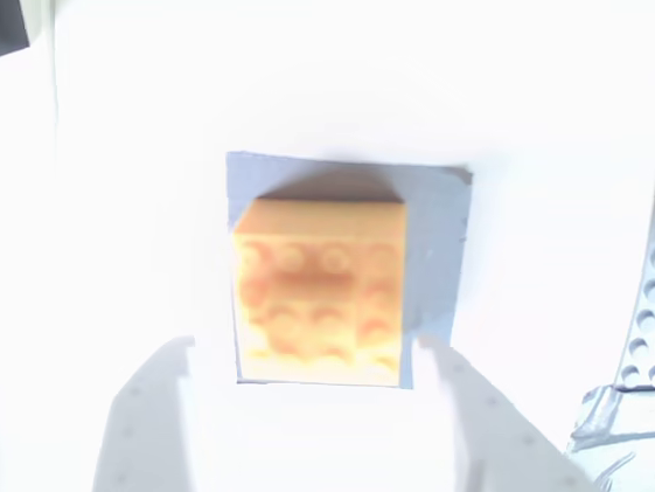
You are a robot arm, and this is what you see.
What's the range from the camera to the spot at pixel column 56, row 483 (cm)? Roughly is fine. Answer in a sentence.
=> In this image, the depth of the spot at pixel column 56, row 483 is roughly 18 centimetres.
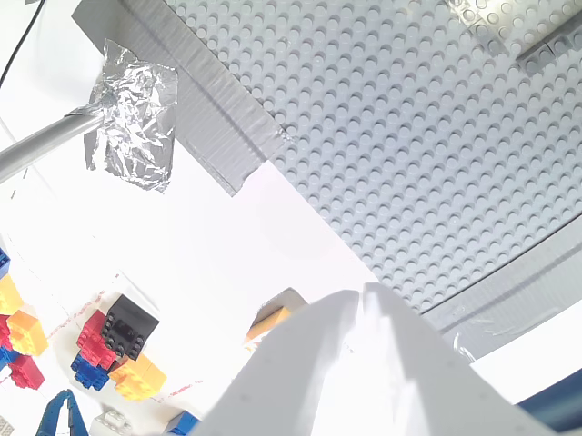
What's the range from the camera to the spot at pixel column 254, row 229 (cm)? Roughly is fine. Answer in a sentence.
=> In this image, the depth of the spot at pixel column 254, row 229 is roughly 23 centimetres.
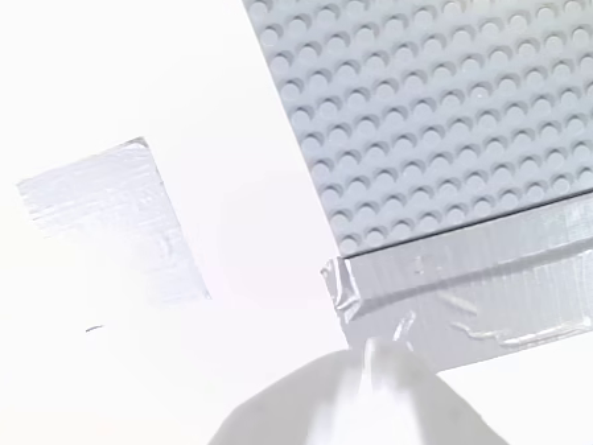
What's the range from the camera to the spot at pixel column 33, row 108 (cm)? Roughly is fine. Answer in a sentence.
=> In this image, the depth of the spot at pixel column 33, row 108 is roughly 19 centimetres.
